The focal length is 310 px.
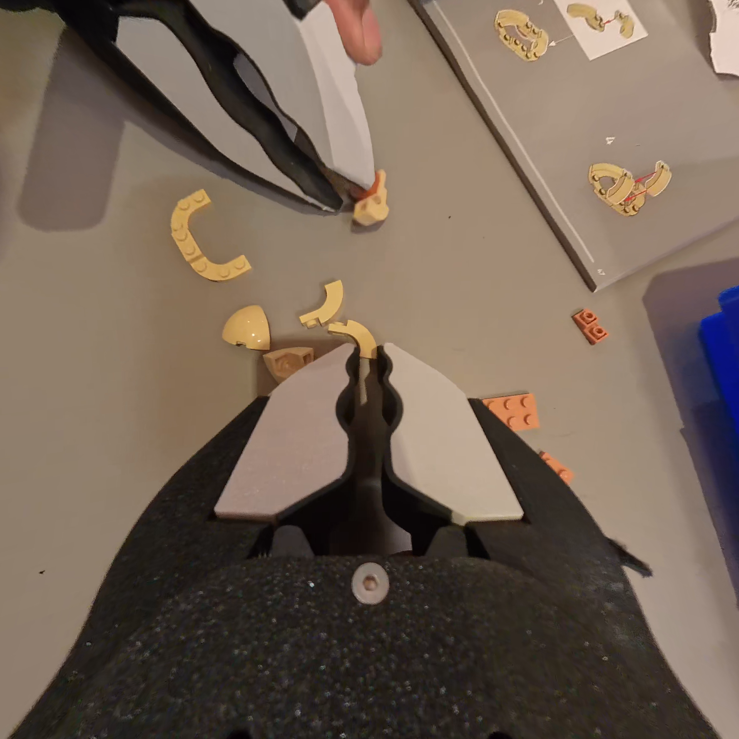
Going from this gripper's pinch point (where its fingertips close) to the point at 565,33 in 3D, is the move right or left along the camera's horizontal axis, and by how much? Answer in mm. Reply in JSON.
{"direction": "right", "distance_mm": 108}

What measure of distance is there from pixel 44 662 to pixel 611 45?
0.399 meters

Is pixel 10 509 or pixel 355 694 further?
pixel 10 509

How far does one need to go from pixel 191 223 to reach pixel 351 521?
6.35 inches

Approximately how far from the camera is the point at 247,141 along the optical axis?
0.127 meters

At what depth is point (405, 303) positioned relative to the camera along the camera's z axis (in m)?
0.151

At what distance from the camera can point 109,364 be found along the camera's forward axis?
142mm

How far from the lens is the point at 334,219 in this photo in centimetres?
15.6

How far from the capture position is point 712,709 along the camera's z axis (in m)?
0.130

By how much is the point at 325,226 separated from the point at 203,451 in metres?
0.122

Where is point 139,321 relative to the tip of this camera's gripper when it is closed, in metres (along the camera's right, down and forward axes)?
(-0.108, -0.013, 0.001)

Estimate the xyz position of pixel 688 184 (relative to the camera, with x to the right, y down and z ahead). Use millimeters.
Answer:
(165, -96, 161)

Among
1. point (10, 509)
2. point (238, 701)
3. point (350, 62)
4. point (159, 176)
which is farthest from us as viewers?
point (159, 176)

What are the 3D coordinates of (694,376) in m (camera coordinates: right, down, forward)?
(0.157, 0.003, 0.150)

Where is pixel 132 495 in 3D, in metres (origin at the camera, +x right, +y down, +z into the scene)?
(-0.103, 0.055, 0.135)

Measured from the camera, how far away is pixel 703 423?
0.482 feet

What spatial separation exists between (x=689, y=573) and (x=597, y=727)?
0.522 ft

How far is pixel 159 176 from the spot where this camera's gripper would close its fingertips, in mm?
137

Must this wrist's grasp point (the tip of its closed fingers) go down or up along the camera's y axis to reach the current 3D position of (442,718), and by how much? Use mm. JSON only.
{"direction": "down", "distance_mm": 52}

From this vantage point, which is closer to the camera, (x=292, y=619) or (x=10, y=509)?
(x=292, y=619)

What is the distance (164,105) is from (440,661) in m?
0.193

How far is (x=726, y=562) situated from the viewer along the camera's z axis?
0.454ft

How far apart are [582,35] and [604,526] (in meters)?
0.256

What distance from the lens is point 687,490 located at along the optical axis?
0.467 feet

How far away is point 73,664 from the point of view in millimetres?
44

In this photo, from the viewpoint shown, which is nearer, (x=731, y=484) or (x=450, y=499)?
(x=450, y=499)

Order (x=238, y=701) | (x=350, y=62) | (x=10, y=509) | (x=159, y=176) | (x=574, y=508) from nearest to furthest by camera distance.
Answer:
1. (x=238, y=701)
2. (x=574, y=508)
3. (x=350, y=62)
4. (x=10, y=509)
5. (x=159, y=176)
